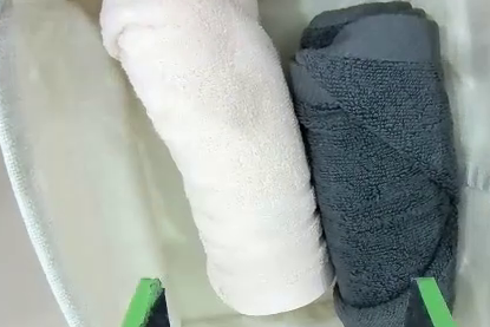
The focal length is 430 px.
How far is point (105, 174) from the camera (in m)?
0.230
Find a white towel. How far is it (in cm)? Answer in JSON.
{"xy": [182, 31], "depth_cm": 16.4}
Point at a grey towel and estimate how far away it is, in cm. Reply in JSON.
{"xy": [371, 103], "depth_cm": 19.8}
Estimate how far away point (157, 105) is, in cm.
18.1
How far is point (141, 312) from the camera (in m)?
0.116
